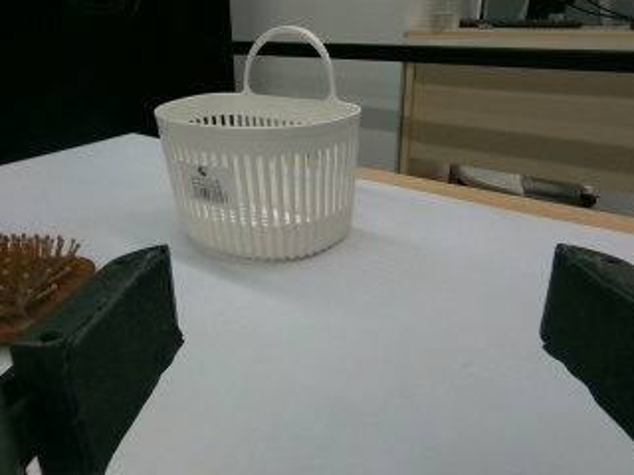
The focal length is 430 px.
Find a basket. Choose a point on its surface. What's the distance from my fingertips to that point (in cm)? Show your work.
Where the fingertips would meet: at (355, 270), depth ≈ 11.2 cm
Basket: at (256, 177), depth ≈ 28.5 cm
Ahead = object depth - fingertip depth = 28.5 - 11.2 = 17.3 cm
Right of the fingertips ≈ -5.2 cm
Down from the fingertips ≈ -4.9 cm
Total distance = √(ahead² + right² + down²) = √(17.3² + (-5.2)² + (-4.9)²) = 18.7 cm
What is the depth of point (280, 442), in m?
0.18
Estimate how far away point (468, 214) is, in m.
0.39
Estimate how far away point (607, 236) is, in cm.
35.2
